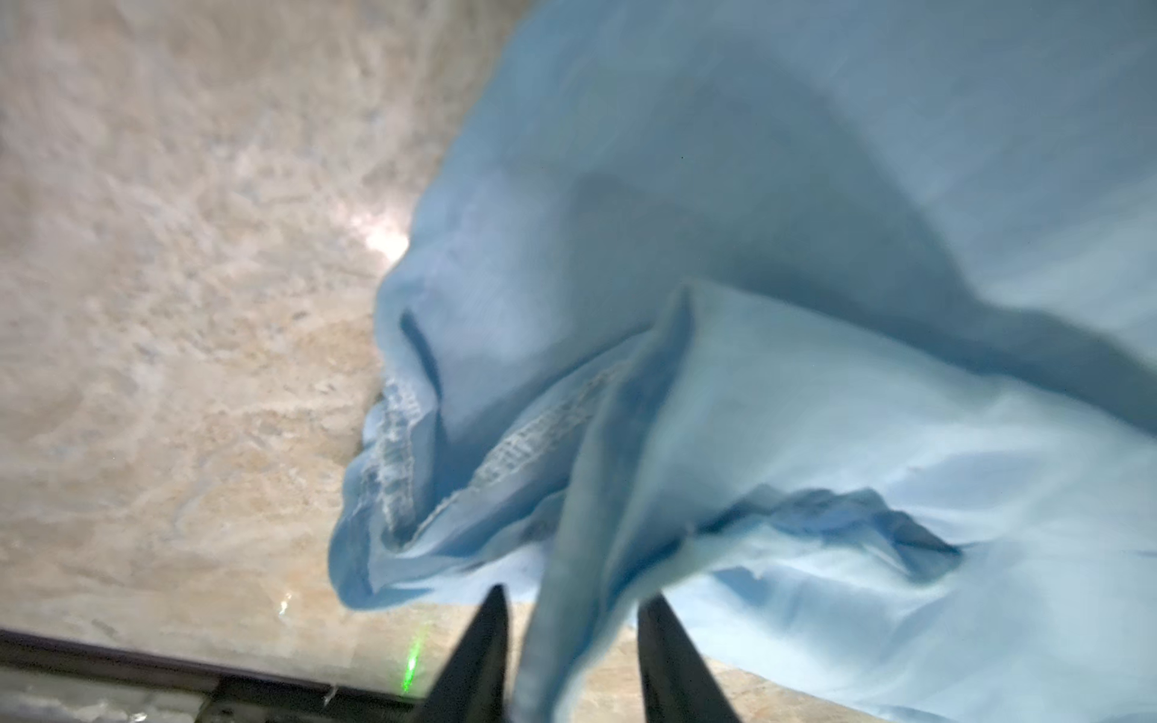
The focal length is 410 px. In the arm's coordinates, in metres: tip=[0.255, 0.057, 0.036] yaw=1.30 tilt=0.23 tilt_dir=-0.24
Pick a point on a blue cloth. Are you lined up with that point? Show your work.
Blue cloth: at (845, 206)
Going straight down, the gripper lands at: (566, 488)
Gap right in the picture ≈ 0.044 m
Gap up in the picture ≈ 0.078 m
Picture right, in the arm's axes = (cos(yaw), sin(yaw)) = (cos(1.30), sin(1.30)) = (0.267, 0.964)
Picture up, in the arm's axes = (-sin(yaw), cos(yaw)) = (-0.964, 0.267)
Move = gap right × picture right + gap up × picture up = 0.044 × (0.267, 0.964) + 0.078 × (-0.964, 0.267) = (-0.063, 0.063) m
Goal = tip + move = (0.255, 0.057) + (-0.063, 0.063) = (0.192, 0.120) m
Length of the move = √((-0.063)² + 0.063²) = 0.089 m
Lined up (within 0.02 m)? 0.089 ≥ 0.02, so no
